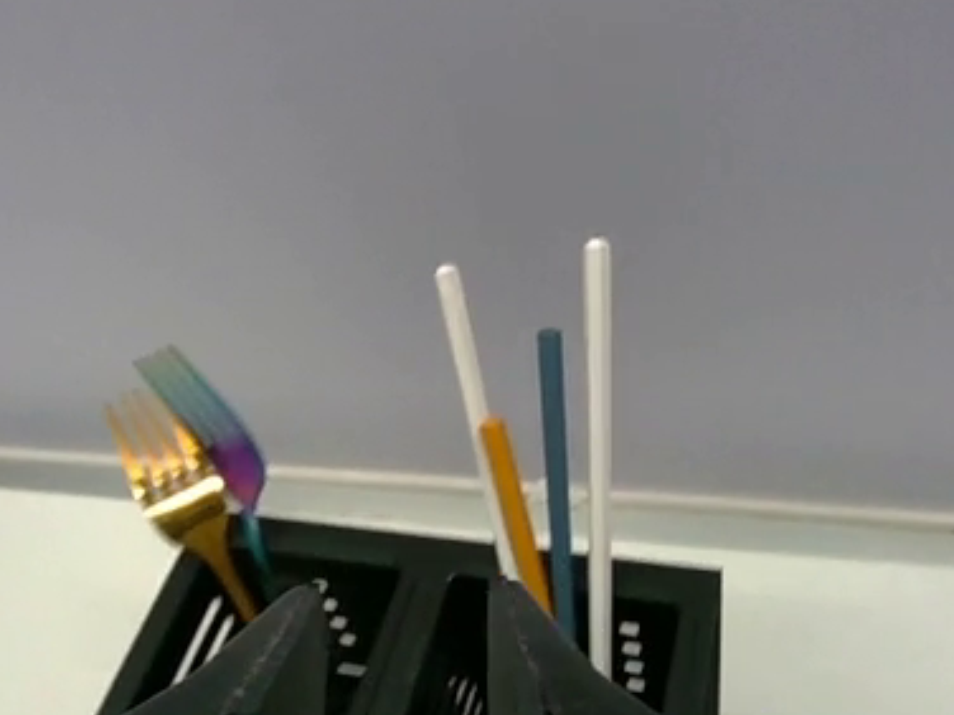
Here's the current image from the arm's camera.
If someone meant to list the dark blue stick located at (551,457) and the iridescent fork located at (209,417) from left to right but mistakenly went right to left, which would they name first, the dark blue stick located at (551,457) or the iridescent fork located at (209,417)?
The dark blue stick.
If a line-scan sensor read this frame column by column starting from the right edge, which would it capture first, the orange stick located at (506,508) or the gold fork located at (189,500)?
The orange stick.
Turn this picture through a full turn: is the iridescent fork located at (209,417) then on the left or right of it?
Left.
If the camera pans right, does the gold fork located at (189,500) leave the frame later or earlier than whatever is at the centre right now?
Earlier.
